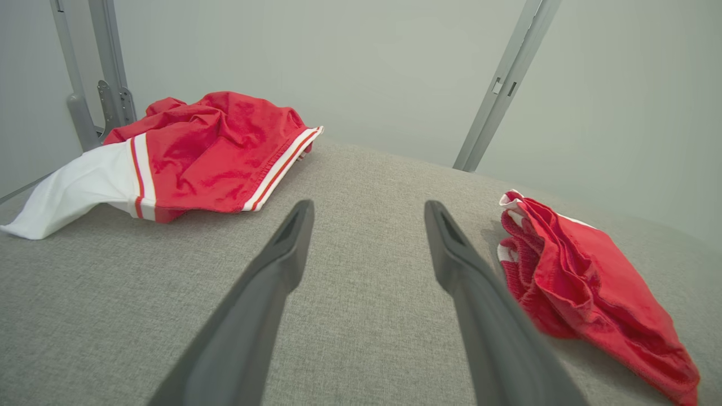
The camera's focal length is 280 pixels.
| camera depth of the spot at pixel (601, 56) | 52 cm. |
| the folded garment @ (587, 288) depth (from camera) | 20 cm. |
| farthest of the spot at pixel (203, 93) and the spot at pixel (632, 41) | The spot at pixel (203, 93). |
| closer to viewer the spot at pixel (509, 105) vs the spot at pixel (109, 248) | The spot at pixel (109, 248). |
